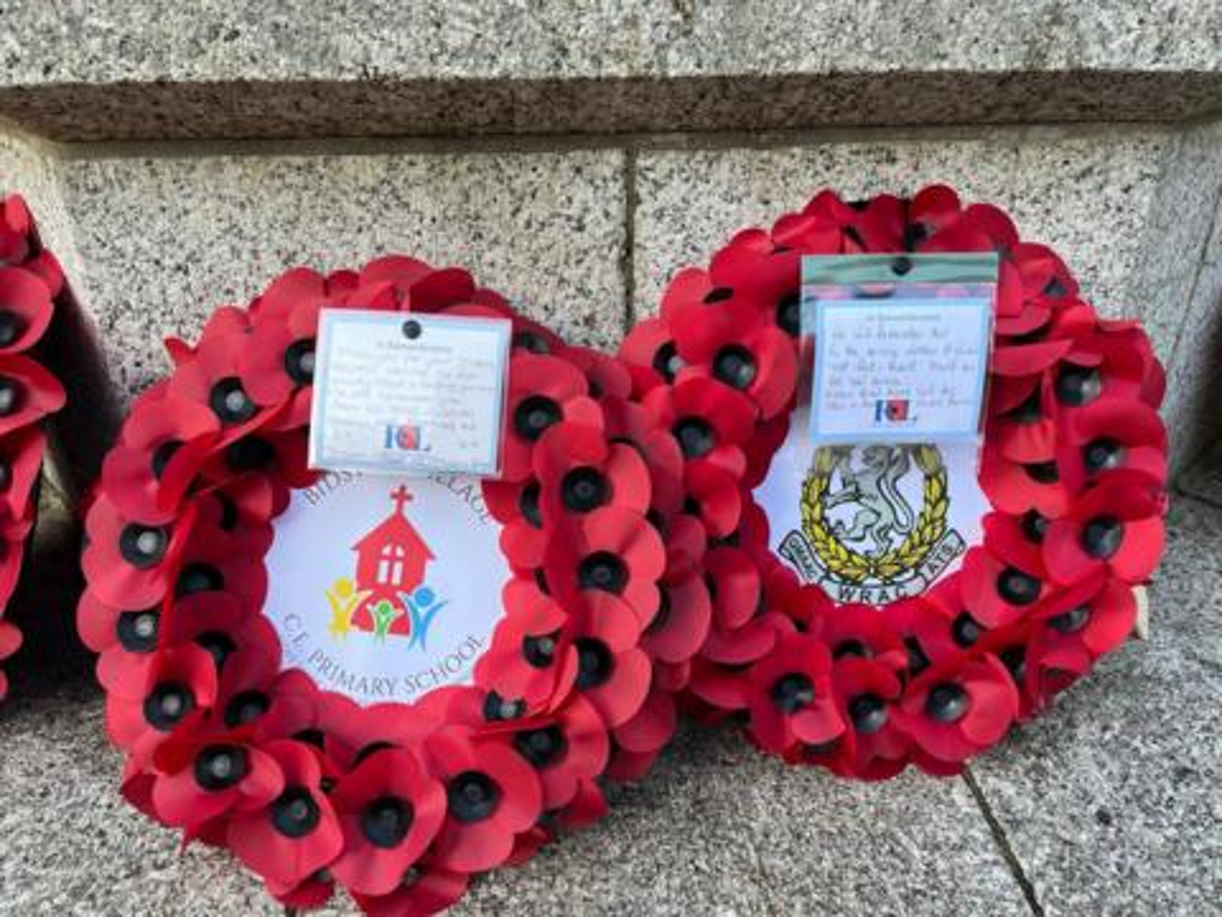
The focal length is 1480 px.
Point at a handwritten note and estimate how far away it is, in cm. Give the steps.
Location: (408, 393)
Edges: (314, 396), (502, 388)
Apparent span = √((502 - 314)² + (396 - 388)²) = 188 px
Physical span ≈ 13.5 cm
Distance from the camera = focal length × physical span / apparent span = 1480 × 13.5 / 188 = 106.3 cm
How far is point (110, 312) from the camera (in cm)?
122.6
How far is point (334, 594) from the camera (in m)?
1.110
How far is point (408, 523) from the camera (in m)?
1.117
